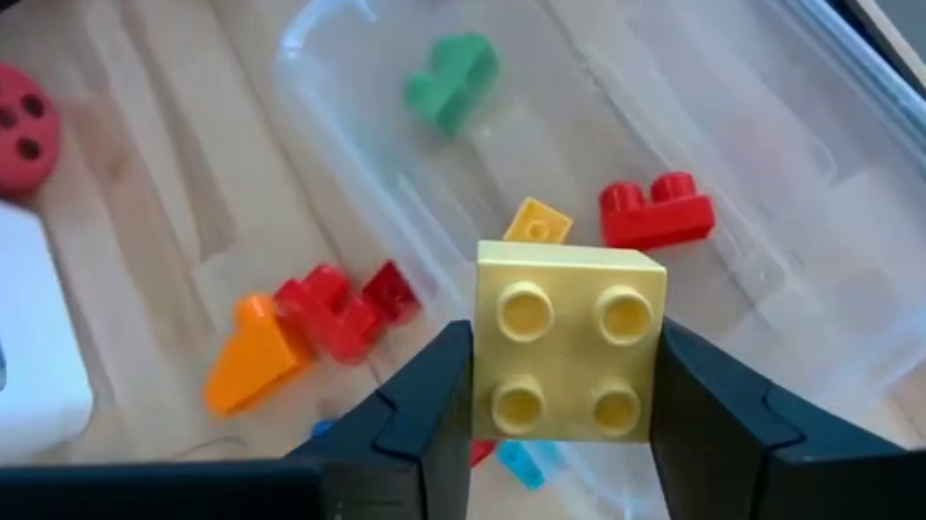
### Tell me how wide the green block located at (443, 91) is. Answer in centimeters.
About 4.0 cm.

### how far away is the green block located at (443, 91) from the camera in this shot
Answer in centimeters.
Around 34.2 cm.

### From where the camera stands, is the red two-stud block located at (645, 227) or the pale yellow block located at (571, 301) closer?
Closer: the pale yellow block

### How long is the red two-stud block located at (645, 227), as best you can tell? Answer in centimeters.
Roughly 6.1 cm at its longest.

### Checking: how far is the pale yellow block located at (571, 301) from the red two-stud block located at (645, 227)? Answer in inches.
About 9.0 in.

